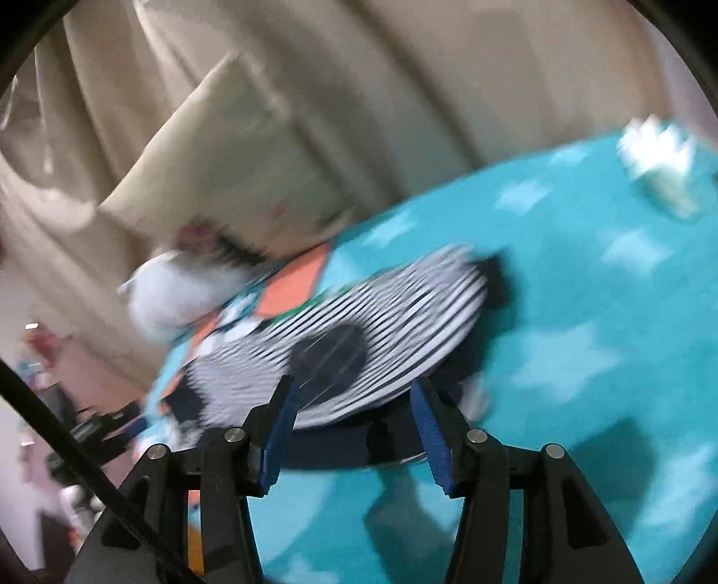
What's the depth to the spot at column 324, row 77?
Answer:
The spot at column 324, row 77 sits about 0.23 meters away.
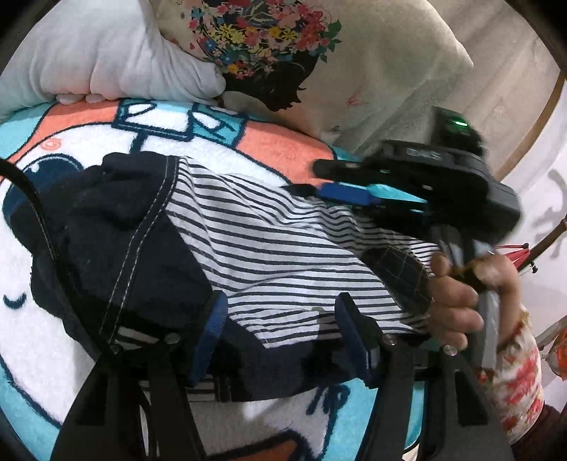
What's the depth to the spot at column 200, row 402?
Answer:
The spot at column 200, row 402 sits about 0.08 meters away.
